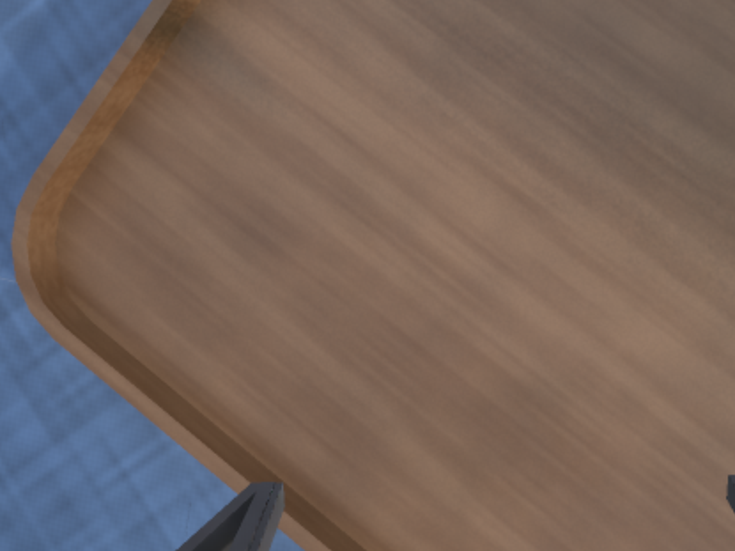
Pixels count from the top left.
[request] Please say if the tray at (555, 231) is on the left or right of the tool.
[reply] right
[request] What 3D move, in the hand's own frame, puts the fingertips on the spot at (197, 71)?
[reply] left 8.2 centimetres, then up 6.7 centimetres, then forward 10.7 centimetres
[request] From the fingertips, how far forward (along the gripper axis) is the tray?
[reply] about 8.2 centimetres
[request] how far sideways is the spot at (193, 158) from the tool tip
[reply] left 8.4 centimetres
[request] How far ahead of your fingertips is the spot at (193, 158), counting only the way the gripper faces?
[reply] about 10.2 centimetres
